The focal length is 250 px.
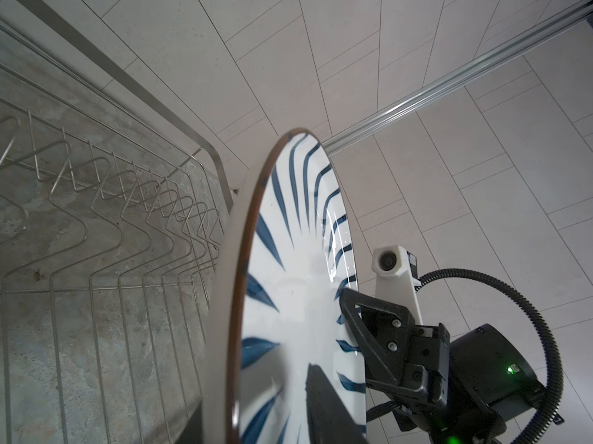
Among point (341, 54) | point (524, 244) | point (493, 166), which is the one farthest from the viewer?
point (493, 166)

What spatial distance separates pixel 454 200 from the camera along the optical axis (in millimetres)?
684

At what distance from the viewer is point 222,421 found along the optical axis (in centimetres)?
4.6

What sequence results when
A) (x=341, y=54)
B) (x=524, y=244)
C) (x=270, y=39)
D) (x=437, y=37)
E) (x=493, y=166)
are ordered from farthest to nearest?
(x=493, y=166) > (x=524, y=244) > (x=437, y=37) > (x=341, y=54) > (x=270, y=39)

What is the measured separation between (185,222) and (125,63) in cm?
25.0

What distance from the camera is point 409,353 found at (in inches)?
8.80

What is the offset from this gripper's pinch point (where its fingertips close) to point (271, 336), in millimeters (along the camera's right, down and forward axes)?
(1, -14, 3)

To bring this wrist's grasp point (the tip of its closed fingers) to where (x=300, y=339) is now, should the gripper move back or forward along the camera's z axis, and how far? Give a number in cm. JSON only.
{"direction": "forward", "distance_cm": 3.2}

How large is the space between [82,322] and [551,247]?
34.51 inches

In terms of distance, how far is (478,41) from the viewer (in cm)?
65.7

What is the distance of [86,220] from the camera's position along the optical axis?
259mm

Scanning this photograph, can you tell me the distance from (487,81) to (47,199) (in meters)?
0.949

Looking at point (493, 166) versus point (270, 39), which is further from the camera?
point (493, 166)

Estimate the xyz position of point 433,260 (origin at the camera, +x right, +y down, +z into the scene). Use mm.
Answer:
(342, 95, 665)

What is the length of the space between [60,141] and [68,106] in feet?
0.221

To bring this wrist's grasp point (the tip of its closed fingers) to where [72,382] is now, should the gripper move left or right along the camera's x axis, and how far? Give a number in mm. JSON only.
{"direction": "left", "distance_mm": 184}

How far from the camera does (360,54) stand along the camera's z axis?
1.804 feet

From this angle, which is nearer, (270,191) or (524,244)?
(270,191)

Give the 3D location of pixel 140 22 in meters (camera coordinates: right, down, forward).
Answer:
(-0.223, -0.264, 0.346)

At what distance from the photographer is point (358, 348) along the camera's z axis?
0.215 m

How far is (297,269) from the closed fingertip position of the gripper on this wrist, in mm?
51

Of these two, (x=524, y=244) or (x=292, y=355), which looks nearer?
(x=292, y=355)

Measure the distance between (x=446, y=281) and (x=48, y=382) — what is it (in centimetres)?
74.5

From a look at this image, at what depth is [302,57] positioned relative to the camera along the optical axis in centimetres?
50.2

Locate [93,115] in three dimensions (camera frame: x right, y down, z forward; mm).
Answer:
(-288, -141, 330)

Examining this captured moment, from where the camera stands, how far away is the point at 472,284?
641 mm
